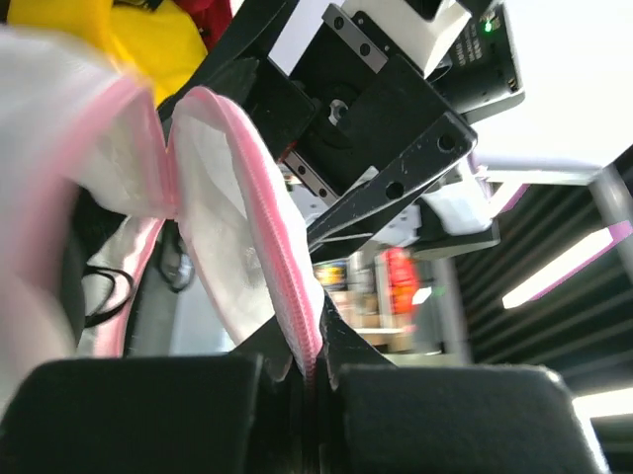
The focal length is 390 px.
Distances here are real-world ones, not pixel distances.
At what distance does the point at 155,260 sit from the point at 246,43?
1.085ft

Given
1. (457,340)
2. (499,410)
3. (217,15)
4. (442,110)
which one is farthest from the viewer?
(457,340)

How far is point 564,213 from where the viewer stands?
219.8 centimetres

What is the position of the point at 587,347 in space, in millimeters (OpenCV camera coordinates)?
(1559, 616, 2201)

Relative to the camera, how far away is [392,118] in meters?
0.201

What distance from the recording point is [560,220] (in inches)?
87.57

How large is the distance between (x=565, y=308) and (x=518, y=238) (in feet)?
1.699

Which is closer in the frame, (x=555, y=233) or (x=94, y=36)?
(x=94, y=36)

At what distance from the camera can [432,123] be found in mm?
188

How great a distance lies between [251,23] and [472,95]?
0.476ft

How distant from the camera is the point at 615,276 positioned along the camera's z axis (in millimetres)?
1972

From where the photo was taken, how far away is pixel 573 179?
3.593 feet

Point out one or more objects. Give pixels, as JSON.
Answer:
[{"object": "bra", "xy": [112, 290]}]

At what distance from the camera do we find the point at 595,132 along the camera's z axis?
925 millimetres

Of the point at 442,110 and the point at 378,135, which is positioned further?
the point at 378,135

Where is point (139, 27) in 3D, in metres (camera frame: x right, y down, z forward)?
(-0.125, -0.151, 0.268)

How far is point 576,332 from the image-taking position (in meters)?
2.271

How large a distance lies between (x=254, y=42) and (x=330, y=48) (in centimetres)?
4.4
